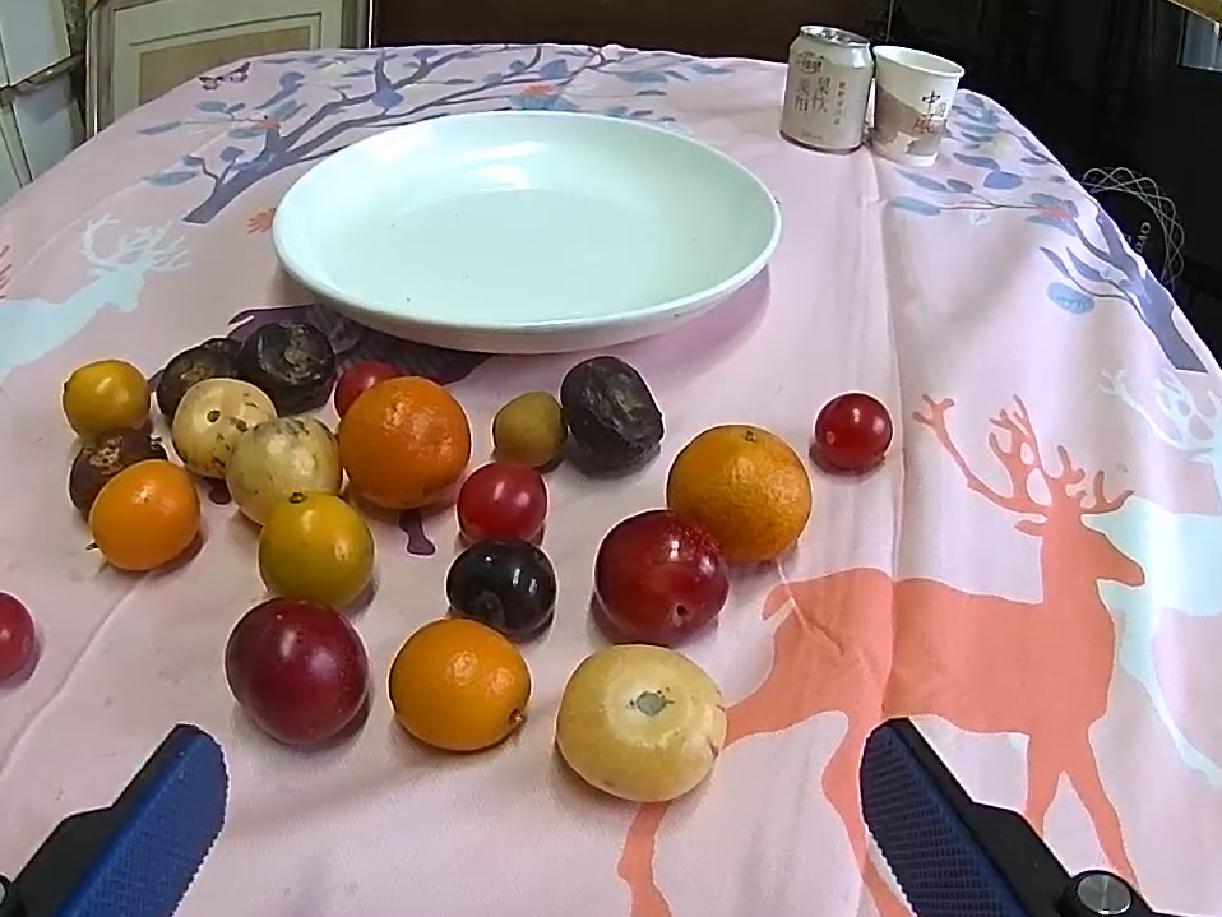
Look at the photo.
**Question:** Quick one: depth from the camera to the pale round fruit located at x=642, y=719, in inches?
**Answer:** 7.4 inches

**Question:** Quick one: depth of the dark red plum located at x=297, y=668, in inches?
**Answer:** 7.7 inches

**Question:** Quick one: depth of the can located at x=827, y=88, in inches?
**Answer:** 19.3 inches

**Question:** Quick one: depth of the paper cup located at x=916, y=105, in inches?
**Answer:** 19.0 inches

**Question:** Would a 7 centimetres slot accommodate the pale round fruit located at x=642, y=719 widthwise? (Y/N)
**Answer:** Y

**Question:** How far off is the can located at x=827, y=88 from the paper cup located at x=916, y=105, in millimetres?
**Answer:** 70 millimetres

